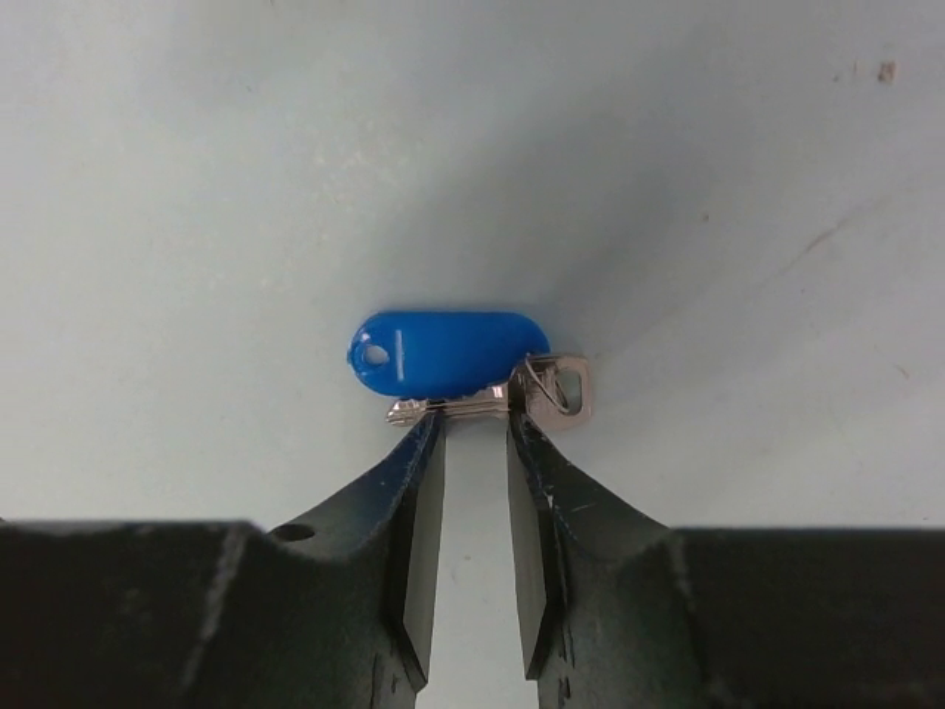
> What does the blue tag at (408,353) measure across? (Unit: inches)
0.9 inches.
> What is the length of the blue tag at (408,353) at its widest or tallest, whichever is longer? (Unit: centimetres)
4.4 centimetres.
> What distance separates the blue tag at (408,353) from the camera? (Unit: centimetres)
14.1 centimetres.
